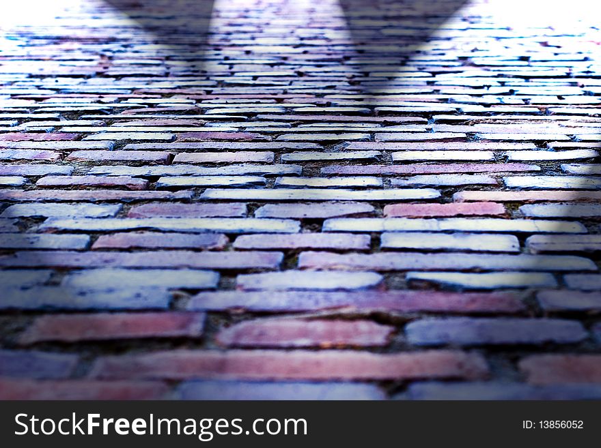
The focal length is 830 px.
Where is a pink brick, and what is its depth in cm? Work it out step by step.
Position in the image: (289, 366)
Opposite edges: (93, 366), (486, 366)
Size in pixels = 486 - 93 = 393 px
Real size ≈ 21.5 cm
Distance = focal length × real size / size in pixels = 830 × 21.5 / 393 = 45.4 cm
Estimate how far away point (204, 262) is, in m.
0.535
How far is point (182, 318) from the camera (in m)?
0.484
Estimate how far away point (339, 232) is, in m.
0.572
